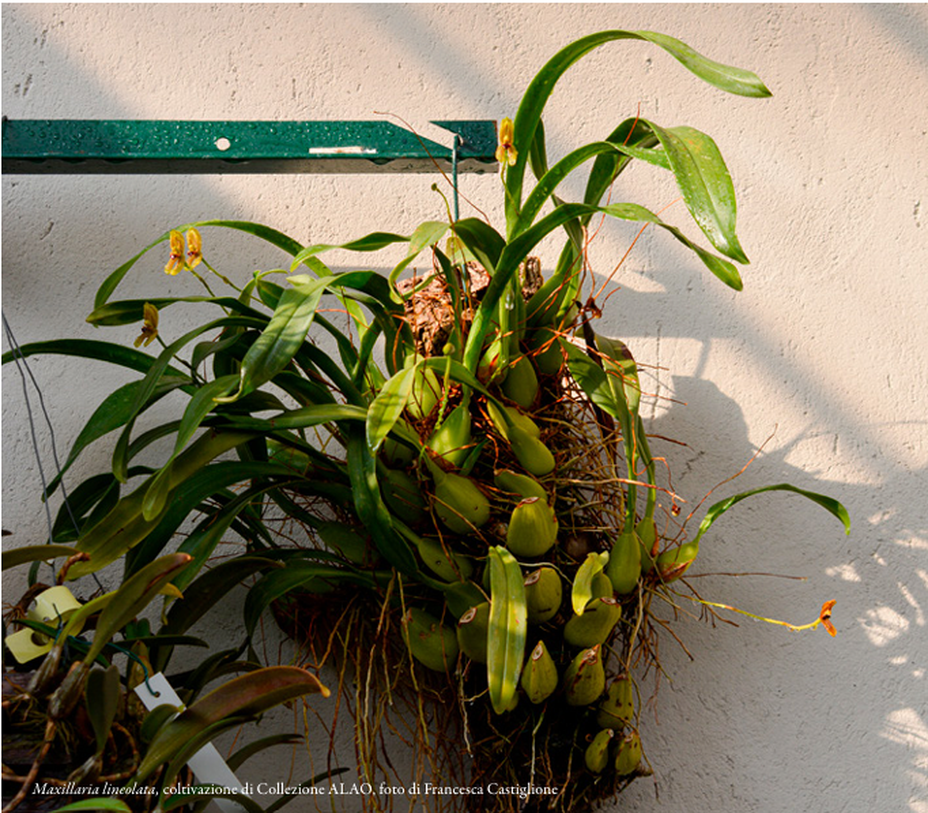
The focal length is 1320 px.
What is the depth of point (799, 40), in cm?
88.5
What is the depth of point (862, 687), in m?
0.81
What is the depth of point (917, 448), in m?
0.85
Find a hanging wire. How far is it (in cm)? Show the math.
Pixel: (455, 174)
Edges: (455, 221), (456, 135)
Size in pixels = √((456 − 455)² + (221 − 135)²) = 86 px
Actual size ≈ 5.2 cm
Depth = focal length × actual size ÷ size in pixels = 1320 × 5.2 ÷ 86 = 79.8 cm
